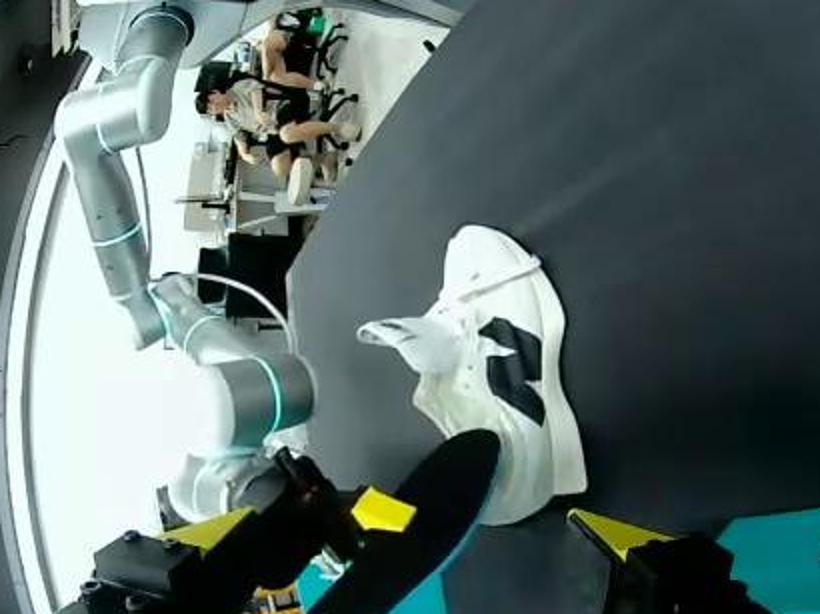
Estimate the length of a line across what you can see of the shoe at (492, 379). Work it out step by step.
Physical size ≈ 14.6 cm
Endpoints: (431, 421), (565, 331)
Apparent size = √((565 - 431)² + (421 - 331)²) = 161 px
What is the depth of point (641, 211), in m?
0.29
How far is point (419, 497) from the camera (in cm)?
29.7
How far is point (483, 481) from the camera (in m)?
0.27
